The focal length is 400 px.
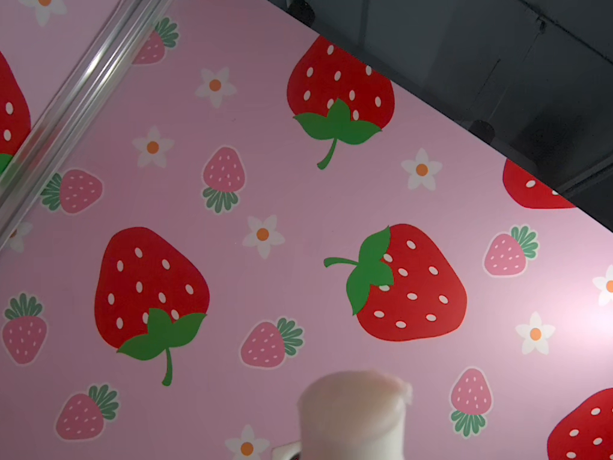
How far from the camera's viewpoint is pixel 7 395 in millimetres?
623

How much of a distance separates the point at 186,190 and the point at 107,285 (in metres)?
0.17

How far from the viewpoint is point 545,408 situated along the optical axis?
0.55 meters

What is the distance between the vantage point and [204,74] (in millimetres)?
691

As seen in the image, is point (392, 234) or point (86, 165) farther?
point (86, 165)

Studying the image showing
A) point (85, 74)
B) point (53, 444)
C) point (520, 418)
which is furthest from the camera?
point (85, 74)

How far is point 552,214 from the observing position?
595mm

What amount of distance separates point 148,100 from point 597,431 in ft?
2.77

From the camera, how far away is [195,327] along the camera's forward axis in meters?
0.62

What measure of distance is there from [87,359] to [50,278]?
0.13m

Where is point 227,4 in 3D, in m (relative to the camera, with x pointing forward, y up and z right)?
(0.709, 0.325, -0.115)

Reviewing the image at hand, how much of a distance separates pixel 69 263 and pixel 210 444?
0.33 metres

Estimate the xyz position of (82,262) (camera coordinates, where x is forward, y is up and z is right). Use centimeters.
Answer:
(65.2, -5.0, -32.3)

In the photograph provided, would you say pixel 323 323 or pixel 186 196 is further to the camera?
pixel 186 196

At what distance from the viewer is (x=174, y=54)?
0.70m

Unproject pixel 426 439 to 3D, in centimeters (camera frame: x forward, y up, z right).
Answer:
(55.0, -29.3, 17.9)

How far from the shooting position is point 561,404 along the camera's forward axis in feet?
1.79

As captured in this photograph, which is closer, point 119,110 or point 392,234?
point 392,234

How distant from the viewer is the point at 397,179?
24.67 inches

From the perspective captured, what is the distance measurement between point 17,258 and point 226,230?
302mm

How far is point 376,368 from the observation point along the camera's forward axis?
57.7 centimetres

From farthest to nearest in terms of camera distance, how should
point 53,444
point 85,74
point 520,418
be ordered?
point 85,74 > point 53,444 > point 520,418

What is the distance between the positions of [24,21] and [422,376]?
682 millimetres
